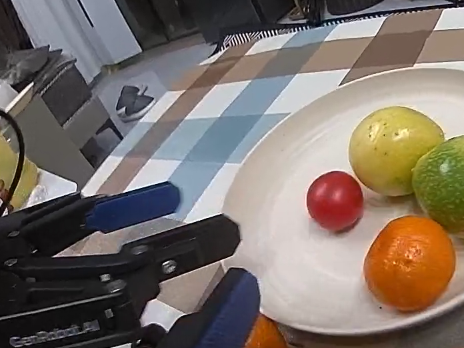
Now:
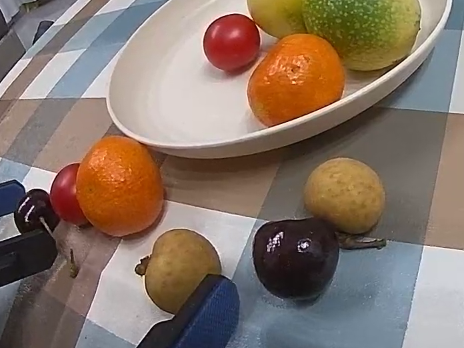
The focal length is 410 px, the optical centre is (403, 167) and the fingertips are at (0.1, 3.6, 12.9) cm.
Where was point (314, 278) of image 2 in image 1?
out of view
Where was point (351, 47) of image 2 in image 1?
[463, 228]
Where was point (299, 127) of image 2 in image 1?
[418, 319]
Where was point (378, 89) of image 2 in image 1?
out of view
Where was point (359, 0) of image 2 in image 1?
out of view
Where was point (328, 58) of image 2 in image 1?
[440, 245]
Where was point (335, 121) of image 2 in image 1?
[450, 306]
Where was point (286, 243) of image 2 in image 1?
out of view
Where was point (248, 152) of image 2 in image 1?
[369, 334]
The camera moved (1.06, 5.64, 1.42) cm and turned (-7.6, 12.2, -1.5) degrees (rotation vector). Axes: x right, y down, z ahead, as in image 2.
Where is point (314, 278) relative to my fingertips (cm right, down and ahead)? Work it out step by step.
Same point in image 1: out of view, so can't triangulate
Estimated depth ≈ 12.3 cm
Right of the camera ≈ -2.8 cm
Down from the camera ≈ 3.5 cm
From the fingertips = (right, down, depth) - fingertips = (-2.8, 3.5, 12.3) - (0.1, 3.6, 12.9) = (-2.9, -0.1, -0.6) cm
Between the fingers? maybe
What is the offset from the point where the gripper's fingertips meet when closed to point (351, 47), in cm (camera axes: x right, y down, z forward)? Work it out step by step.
Same point in image 1: (463, 228)
Lens distortion: small
Without the rotation = (463, 228) rotated by (7.6, -12.2, 1.5) degrees = (374, 173)
Parallax in y = 173 - 47 = 126 px
Pixels from centre = 173 - 167 = 6 px
Depth = (focal length × move down - pixels from centre × move ahead) / parallax = (410 × 5.64 - 6 × 1.42) / 126 = (2312.4 - 8.52) / 126 = 2303.88 / 126 = 18.3 cm
Right of the camera ≈ -2.4 cm
Down from the camera ≈ -5.6 cm
From the fingertips = (right, down, depth) - fingertips = (-2.4, -5.6, 18.3) - (0.1, 3.6, 12.9) = (-2.5, -9.2, 5.4) cm
Between the fingers? no
